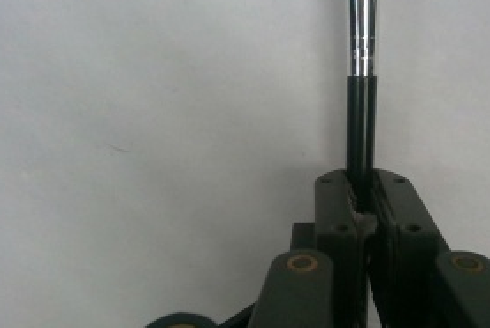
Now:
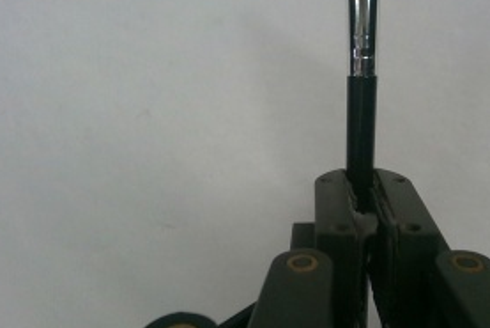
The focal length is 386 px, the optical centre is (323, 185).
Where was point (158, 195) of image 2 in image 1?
[104, 110]
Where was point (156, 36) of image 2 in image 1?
out of view
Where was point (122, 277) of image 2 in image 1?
[65, 208]
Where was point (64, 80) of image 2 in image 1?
out of view
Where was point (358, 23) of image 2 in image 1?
moved
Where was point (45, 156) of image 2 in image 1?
out of view
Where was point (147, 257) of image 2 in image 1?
[95, 188]
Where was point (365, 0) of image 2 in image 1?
moved
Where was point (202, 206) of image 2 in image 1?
[164, 131]
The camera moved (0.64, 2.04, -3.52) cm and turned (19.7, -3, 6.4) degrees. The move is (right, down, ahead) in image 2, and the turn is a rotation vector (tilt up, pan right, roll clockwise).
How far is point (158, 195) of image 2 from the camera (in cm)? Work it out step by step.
In image 1: (104, 110)
Lens distortion: small
Corrected for the turn = (104, 110) rotated by (-19.7, 3, -6.4) degrees = (130, 267)
Shift in y = 267 - 195 = 72 px
Pixels from centre = 267 - 185 = 82 px
Depth = (focal length × move down - pixels from centre × move ahead) / shift = (386 × 2.04 - 82 × (-3.52)) / 72 = (787.44 - (-288.64)) / 72 = 1076.08 / 72 = 14.9 cm
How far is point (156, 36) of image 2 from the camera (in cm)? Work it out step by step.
In image 1: out of view, so can't triangulate
Depth by eye ≈ 16.2 cm
